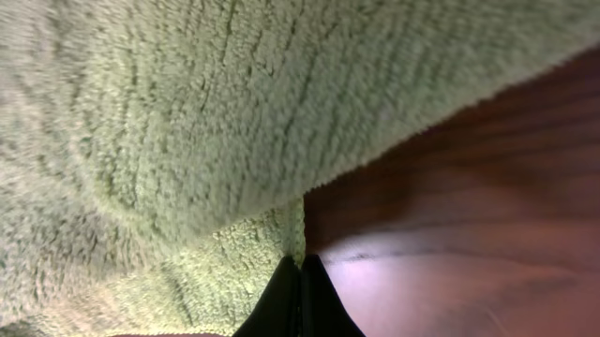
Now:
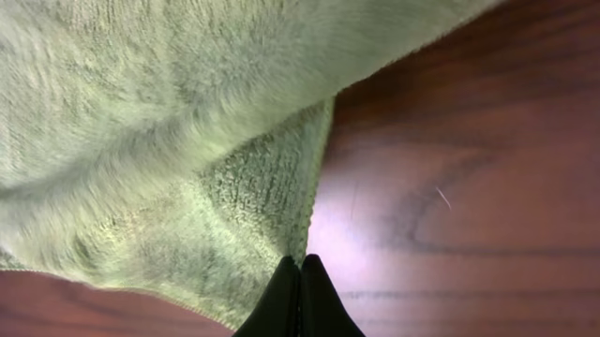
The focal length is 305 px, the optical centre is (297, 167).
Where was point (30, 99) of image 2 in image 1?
out of view
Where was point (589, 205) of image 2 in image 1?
out of view
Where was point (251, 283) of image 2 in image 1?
out of view
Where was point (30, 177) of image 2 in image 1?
out of view
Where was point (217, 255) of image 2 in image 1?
out of view
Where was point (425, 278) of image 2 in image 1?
out of view
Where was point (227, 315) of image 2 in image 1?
out of view
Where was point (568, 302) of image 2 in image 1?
out of view
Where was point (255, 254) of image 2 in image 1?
out of view
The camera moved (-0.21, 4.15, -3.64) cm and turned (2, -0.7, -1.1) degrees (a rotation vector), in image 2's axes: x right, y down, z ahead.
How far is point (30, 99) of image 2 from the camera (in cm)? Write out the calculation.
Same point in image 1: out of view, so can't triangulate
Estimated depth ≈ 17.1 cm
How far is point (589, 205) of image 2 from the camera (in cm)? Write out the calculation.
Same point in image 1: out of view, so can't triangulate
Estimated depth ≈ 12.2 cm
